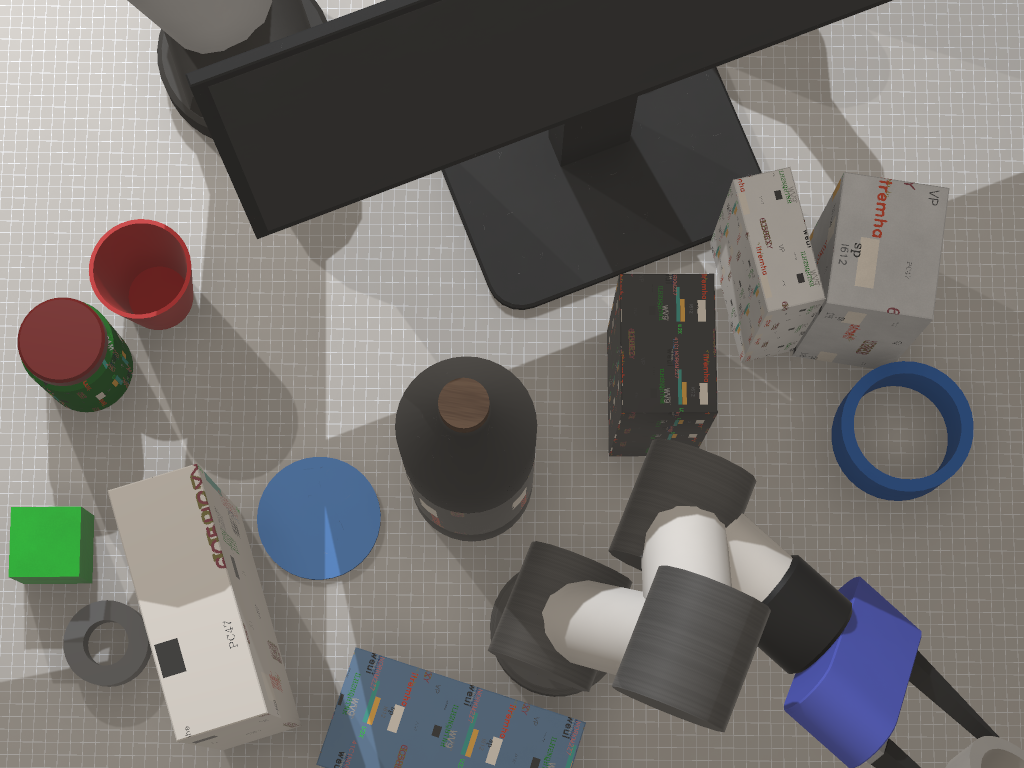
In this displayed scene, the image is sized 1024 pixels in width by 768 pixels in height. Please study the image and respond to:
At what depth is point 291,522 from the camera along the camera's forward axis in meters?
1.552

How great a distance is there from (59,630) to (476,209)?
0.428 m

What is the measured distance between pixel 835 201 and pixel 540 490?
0.301 metres

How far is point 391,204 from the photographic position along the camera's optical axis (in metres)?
1.602

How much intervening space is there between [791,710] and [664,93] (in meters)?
0.502

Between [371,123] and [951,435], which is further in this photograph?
[951,435]

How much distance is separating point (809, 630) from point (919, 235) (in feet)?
0.892

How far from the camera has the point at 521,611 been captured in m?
1.399

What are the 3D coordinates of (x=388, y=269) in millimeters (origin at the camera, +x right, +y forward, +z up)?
(-91, 1592, 84)

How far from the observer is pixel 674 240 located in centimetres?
158.7

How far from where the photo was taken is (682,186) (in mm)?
1595

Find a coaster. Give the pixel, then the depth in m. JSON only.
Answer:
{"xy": [318, 518], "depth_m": 1.553}

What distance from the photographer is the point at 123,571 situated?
5.084 ft

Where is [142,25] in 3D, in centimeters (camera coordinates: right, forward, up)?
(-27.9, 162.8, 27.0)

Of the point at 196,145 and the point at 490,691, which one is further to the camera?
the point at 196,145

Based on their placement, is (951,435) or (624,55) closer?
(624,55)

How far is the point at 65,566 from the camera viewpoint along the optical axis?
1.501m

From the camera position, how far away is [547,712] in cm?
149.4
